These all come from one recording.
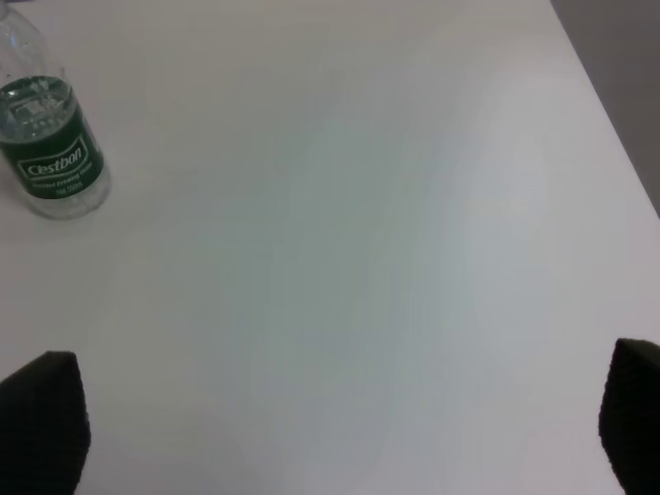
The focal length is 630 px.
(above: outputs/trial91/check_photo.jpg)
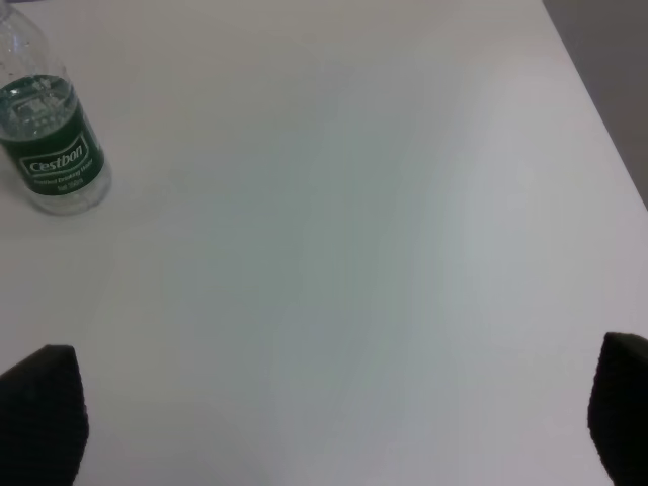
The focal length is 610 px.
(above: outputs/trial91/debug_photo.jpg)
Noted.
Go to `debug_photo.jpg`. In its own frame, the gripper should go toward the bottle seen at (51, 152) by 124 mm to the left and 1 mm up.
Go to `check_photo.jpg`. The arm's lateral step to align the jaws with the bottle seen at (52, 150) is 124 mm to the left.
